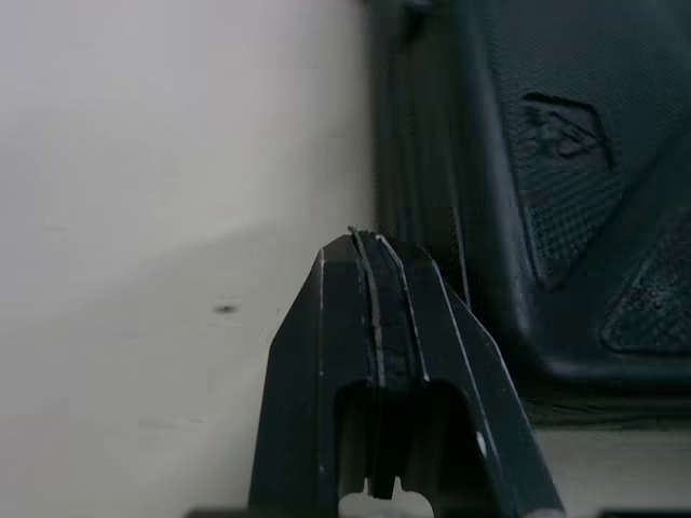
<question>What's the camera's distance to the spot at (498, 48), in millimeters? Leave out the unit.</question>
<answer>110</answer>
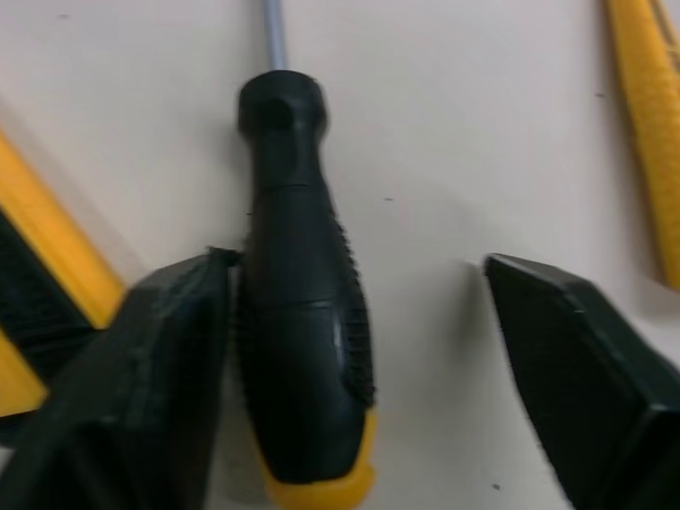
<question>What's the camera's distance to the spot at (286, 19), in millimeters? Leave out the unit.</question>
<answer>113</answer>
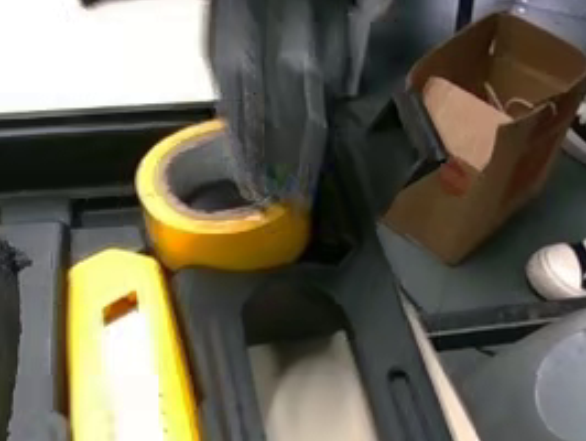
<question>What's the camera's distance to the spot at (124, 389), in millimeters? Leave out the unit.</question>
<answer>212</answer>
